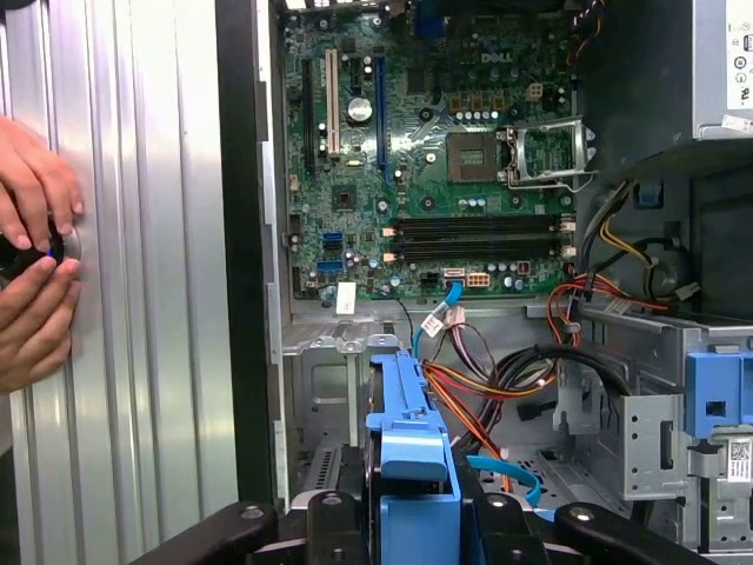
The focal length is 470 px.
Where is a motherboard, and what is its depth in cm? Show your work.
Location: (435, 165)
Endpoints: (287, 154), (577, 152)
Size in pixels = √((577 − 287)² + (154 − 152)²) = 290 px
Actual size ≈ 24.3 cm
Depth = focal length × actual size ÷ size in pixels = 470 × 24.3 ÷ 290 = 39.4 cm
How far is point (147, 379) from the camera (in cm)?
42.7
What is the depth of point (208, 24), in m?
0.410
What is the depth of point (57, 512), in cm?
43.3
